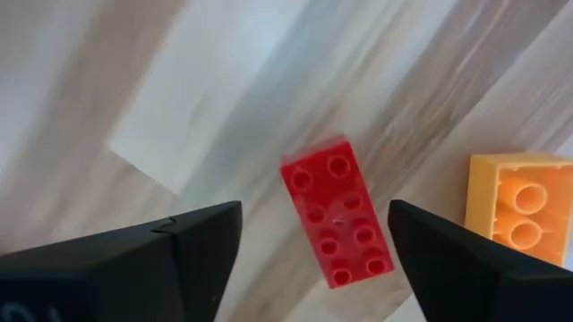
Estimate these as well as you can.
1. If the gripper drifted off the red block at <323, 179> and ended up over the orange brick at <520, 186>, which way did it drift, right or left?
right
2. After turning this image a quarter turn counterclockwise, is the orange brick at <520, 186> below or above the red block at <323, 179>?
above
